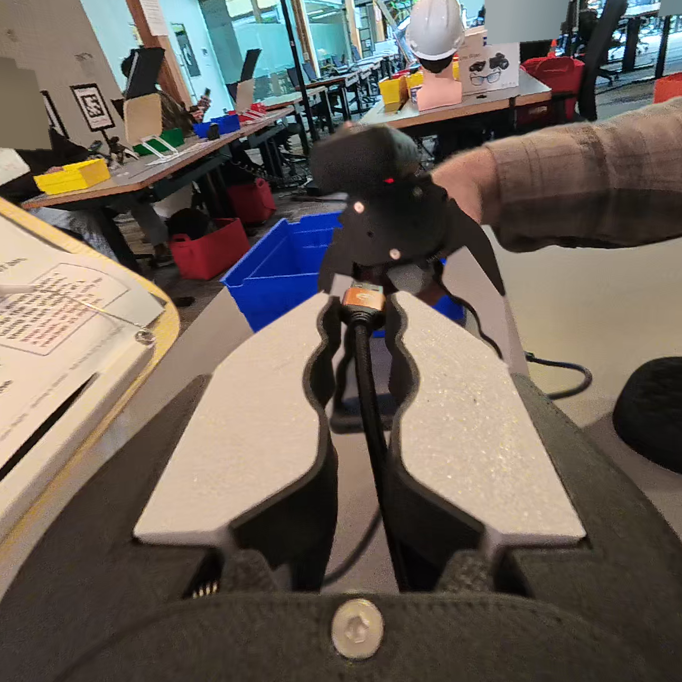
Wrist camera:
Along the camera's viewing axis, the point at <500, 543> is 2.4 inches out.
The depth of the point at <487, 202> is 13.3 inches.
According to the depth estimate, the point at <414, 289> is 12.1 inches from the camera.
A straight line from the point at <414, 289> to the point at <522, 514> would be 9.9 inches long.
